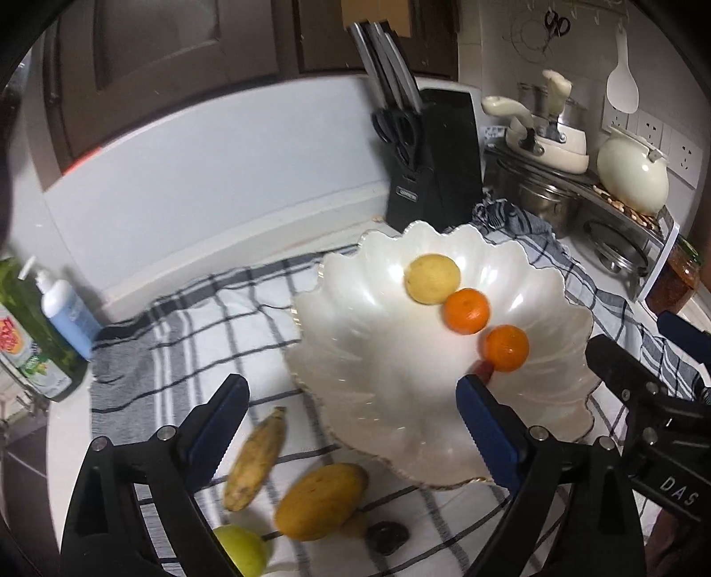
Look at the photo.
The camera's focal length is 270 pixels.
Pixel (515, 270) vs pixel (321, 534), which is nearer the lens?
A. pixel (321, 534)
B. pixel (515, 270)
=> A
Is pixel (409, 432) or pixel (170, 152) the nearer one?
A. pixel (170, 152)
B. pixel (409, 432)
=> B
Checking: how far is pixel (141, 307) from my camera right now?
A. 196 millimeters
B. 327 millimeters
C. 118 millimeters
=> B
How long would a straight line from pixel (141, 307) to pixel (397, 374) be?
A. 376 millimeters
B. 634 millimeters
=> A
